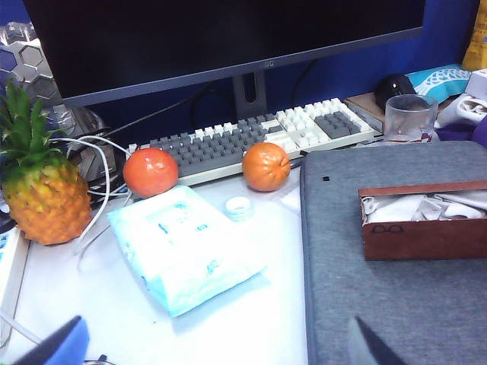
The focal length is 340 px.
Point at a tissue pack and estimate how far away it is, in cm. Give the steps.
Location: (187, 246)
Edge pixels: (132, 270), (230, 219)
Apparent size = √((230 - 132)² + (270 - 219)²) = 110 px
Real size ≈ 12.7 cm
Distance from the camera = focal length × real size / apparent size = 340 × 12.7 / 110 = 39.3 cm
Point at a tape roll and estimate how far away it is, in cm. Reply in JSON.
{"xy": [239, 207], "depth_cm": 49.8}
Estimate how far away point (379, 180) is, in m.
0.48
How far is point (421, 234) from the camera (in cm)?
33.7
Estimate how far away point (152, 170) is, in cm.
48.8
